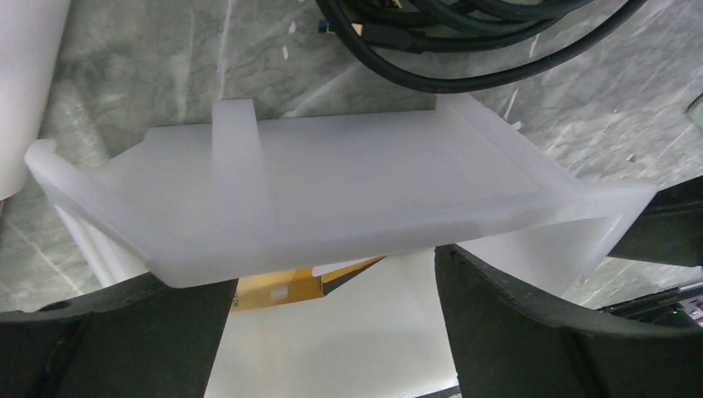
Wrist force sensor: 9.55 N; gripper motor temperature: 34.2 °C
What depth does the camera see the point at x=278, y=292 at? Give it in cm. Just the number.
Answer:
18.3
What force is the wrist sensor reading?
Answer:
9.55 N
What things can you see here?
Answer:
white plastic container, black cable, orange-yellow item, black gripper fingers
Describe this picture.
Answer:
A robot gripper's black fingers are at a white translucent plastic container with something orange-yellow in it, on a grey marbled surface near a coiled black cable.
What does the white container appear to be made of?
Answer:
It seems to be made of translucent plastic.
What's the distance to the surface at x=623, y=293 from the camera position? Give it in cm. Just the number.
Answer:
40.8
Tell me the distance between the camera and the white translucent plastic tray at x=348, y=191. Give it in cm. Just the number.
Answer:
10.6
